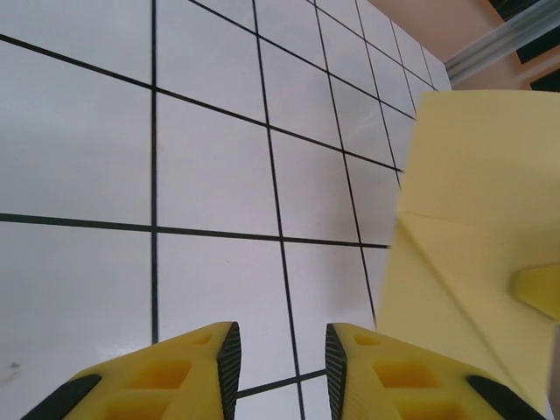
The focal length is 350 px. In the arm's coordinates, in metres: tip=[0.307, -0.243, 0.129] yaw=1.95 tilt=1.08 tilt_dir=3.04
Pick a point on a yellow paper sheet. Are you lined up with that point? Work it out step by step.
Yellow paper sheet: pixel (481, 192)
Spot straight below the gripper: (129, 353)
Offset right in the image ≈ 0.155 m
Offset up in the image ≈ 0.094 m
Image right, in the arm's axes = (cos(yaw), sin(yaw)) = (cos(1.95), sin(1.95)) = (-0.370, 0.929)
Image up, in the arm's axes = (-sin(yaw), cos(yaw)) = (-0.929, -0.370)
Move = offset right * image right + offset up * image up = 0.155 * (-0.370, 0.929) + 0.094 * (-0.929, -0.370) = (-0.145, 0.109) m
Goal = tip + move = (0.307, -0.243) + (-0.145, 0.109) = (0.162, -0.134) m
Length of the move = sqrt((-0.145)^2 + 0.109^2) = 0.181 m
Lined up (within 0.02 m)? 0.181 >= 0.02, so no
